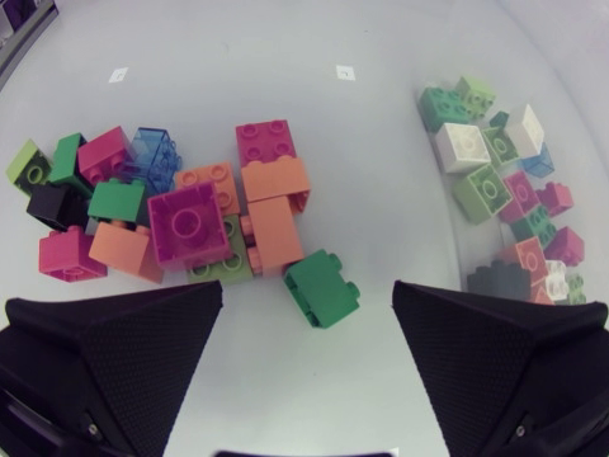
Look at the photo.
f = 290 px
(1) What's the distance from my viewpoint to the surface at (481, 245)?
Solution: approximately 14.6 cm
(2) What's the distance from my viewpoint to the adjacent orange brick at (275, 235)?
Solution: approximately 12.9 cm
(3) What's the distance from my viewpoint to the surface at (301, 389)?
Solution: approximately 13.6 cm
(4) What's the distance from my viewpoint to the surface at (314, 269)?
Solution: approximately 12.6 cm
(5) What's the distance from my viewpoint to the surface at (202, 268)?
Solution: approximately 13.1 cm
(6) What's the distance from my viewpoint to the surface at (226, 428)?
Solution: approximately 12.3 cm
(7) How much distance separates the camera from the surface at (376, 194)?
Solution: approximately 17.9 cm
(8) Is the separation between the surface at (161, 127) and the camera under 33 cm? True or false?
Solution: true
